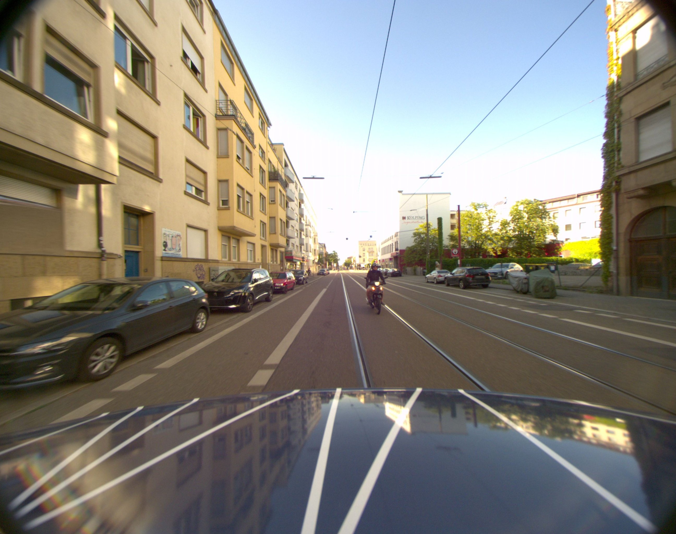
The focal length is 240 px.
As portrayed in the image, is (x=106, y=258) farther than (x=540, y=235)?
No

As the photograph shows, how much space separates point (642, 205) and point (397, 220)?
43.9 meters

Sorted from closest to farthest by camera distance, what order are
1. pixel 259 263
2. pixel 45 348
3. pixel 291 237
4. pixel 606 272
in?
pixel 45 348, pixel 606 272, pixel 259 263, pixel 291 237

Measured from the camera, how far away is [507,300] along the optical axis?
37.9ft

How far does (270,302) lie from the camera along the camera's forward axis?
38.3 feet

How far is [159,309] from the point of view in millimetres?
4893

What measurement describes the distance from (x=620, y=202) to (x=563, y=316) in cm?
731

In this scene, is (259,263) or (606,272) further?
(259,263)

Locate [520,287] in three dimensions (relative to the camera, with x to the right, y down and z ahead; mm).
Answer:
(9591, 968, 12571)

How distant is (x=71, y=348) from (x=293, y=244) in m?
35.4

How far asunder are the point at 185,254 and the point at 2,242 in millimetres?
5786

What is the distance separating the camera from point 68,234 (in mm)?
6516

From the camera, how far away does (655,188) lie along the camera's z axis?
907 cm

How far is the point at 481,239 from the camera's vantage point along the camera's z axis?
148 ft

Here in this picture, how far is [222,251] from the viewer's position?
50.1 feet

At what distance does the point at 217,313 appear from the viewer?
8.13m

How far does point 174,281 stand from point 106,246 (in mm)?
3219

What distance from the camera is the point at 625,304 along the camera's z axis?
9339mm

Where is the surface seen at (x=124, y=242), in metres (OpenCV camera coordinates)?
(-7.94, -1.00, 8.75)

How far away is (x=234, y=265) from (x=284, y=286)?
4.32 meters

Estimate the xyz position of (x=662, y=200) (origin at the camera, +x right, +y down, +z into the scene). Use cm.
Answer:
(1259, -268, 925)

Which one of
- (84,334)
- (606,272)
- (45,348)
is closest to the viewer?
(45,348)

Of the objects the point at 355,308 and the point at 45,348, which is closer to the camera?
the point at 45,348
